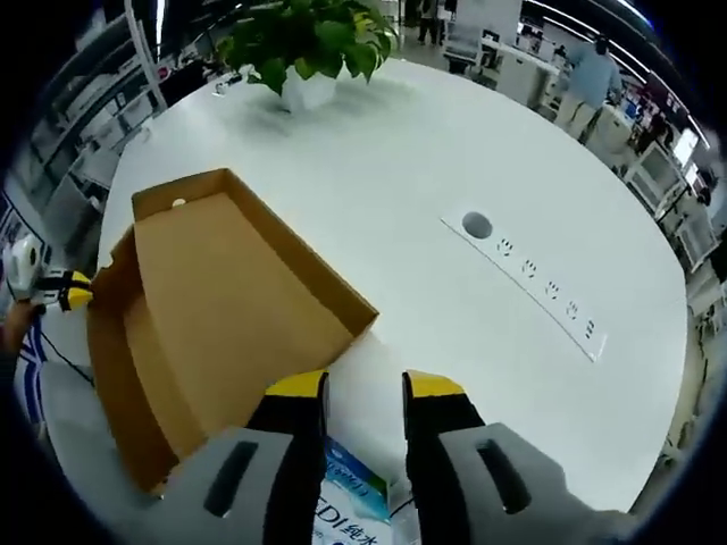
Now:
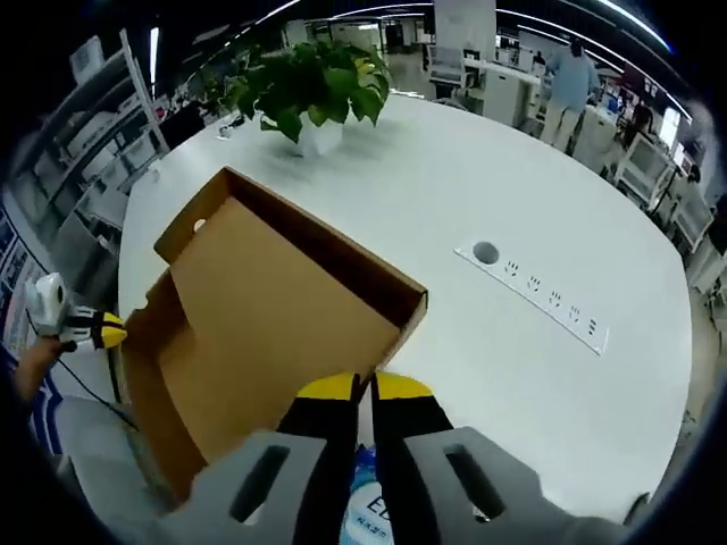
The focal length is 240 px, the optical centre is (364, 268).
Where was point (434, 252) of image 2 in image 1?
[416, 218]
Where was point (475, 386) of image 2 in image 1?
hidden
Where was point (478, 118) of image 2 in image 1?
[485, 89]
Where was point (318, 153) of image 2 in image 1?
[305, 108]
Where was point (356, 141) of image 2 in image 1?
[349, 98]
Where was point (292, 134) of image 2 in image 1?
[276, 86]
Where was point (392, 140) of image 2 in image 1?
[388, 99]
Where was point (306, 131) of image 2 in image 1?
[291, 83]
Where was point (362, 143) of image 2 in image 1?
[356, 101]
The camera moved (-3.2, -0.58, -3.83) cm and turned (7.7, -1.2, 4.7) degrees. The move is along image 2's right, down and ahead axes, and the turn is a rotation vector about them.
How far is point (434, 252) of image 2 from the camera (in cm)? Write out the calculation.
In image 1: (416, 218)
Lens distortion: small
Without the rotation = (416, 218) rotated by (-7.7, 1.2, -4.7) degrees = (417, 247)
Disparity in x = 417 - 434 = -17 px
Pixels from centre = 417 - 364 = 53 px
Depth = (focal length * move right - pixels from centre * move ahead) / disparity = (240 * (-3.2) - 53 * (-3.83)) / (-17) = (-768 - (-202.99)) / (-17) = -565.01 / (-17) = 33.2 cm
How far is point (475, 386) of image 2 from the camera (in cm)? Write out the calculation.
In image 1: hidden, so can't triangulate
Depth by eye ≈ 22.2 cm
